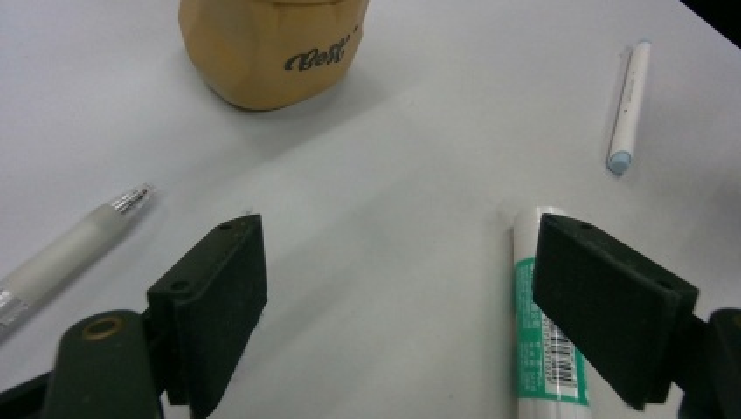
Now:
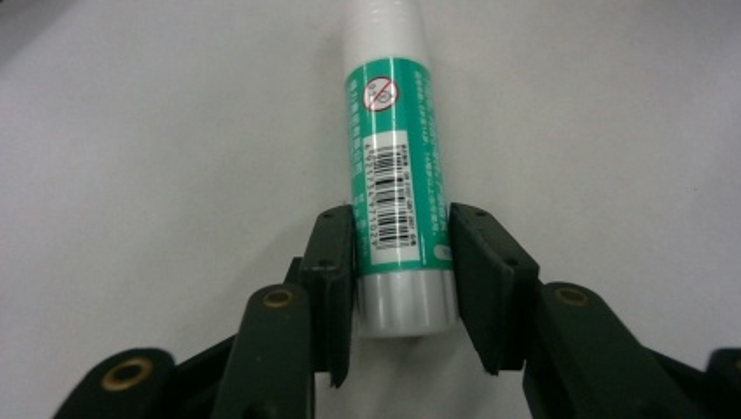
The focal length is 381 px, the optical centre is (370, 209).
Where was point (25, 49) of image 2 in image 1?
[298, 147]
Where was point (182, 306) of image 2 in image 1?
[391, 379]
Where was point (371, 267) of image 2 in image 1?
[545, 394]
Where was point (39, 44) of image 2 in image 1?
[308, 146]
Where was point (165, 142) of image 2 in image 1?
[388, 250]
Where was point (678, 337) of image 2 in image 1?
out of view
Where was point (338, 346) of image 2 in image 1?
on the gripper
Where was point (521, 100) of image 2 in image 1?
hidden
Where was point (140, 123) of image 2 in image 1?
[372, 230]
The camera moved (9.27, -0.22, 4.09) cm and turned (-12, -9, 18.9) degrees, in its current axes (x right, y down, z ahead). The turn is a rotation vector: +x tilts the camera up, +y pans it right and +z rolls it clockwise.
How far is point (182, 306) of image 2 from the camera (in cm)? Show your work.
Same point in image 1: (391, 379)
Lens distortion: small
Corrected for the turn = (391, 379) rotated by (12, 9, -18.9) degrees = (488, 270)
Parallax in x = 488 - 182 = 306 px
Pixels from centre = 488 - 370 = 118 px
Depth = (focal length * move right - pixels from centre * move ahead) / parallax = (381 * 9.27 - 118 * 4.09) / 306 = (3531.87 - 482.62) / 306 = 3049.25 / 306 = 10.0 cm
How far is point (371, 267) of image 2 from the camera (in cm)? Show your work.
Same point in image 1: (545, 394)
Lens distortion: small
Corrected for the turn = (545, 394) rotated by (12, 9, -18.9) degrees = (650, 241)
Parallax in x = 650 - 371 = 279 px
Pixels from centre = 650 - 370 = 280 px
Depth = (focal length * move right - pixels from centre * move ahead) / parallax = (381 * 9.27 - 280 * 4.09) / 279 = (3531.87 - 1145.2) / 279 = 2386.67 / 279 = 8.6 cm
